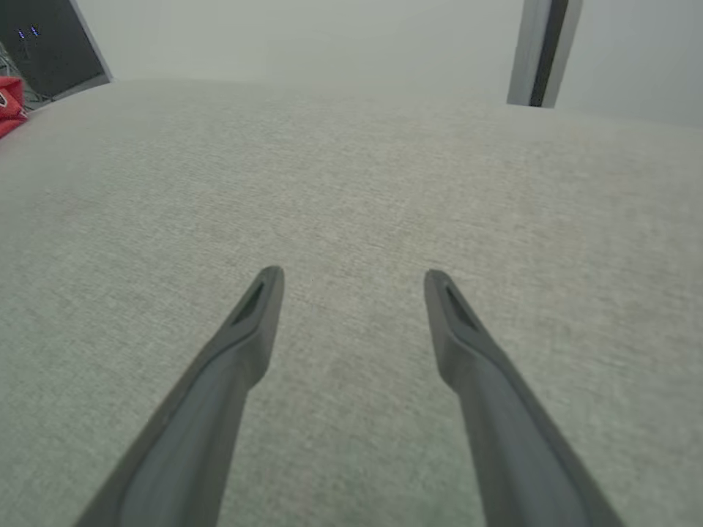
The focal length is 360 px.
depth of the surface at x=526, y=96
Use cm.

55.0

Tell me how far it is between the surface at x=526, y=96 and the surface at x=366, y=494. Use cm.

61.8

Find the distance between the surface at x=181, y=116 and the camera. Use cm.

33.4

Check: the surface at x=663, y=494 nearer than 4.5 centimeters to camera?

nope

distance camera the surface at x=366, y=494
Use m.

0.101

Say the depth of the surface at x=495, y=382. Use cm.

7.1

